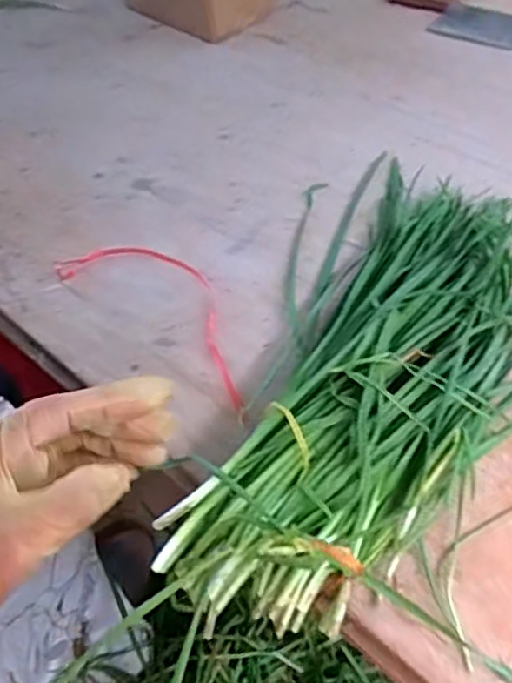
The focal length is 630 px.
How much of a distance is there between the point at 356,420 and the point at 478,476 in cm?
9.8

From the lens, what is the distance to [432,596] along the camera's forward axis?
1.282 ft

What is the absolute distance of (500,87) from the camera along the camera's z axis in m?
0.76

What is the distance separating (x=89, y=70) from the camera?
0.82m

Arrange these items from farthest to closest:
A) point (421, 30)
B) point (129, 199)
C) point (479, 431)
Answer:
point (421, 30)
point (129, 199)
point (479, 431)

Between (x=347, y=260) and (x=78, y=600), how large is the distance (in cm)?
41.7

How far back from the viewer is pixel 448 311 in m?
0.49

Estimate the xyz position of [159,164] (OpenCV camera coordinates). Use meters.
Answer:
(-0.107, -0.197, 0.704)

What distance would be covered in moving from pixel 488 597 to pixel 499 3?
2.843ft

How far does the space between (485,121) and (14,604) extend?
2.279ft

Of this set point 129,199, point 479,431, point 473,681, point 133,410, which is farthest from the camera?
point 129,199

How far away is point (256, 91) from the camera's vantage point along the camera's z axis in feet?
2.61

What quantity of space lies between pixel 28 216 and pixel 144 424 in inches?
16.76

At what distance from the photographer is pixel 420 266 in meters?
0.53

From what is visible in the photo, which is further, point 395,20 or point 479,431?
point 395,20

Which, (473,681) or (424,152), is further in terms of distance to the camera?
(424,152)

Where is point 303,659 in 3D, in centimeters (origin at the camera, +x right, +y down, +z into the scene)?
(5.2, 34.6, 68.5)

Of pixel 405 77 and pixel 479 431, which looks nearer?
pixel 479 431

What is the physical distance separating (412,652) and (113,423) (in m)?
0.23

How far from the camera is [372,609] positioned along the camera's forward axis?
0.39 meters

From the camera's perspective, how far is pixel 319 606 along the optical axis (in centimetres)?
39.9

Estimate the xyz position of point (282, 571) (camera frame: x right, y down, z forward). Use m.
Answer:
(0.017, 0.143, 0.394)

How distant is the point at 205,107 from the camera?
0.79 metres
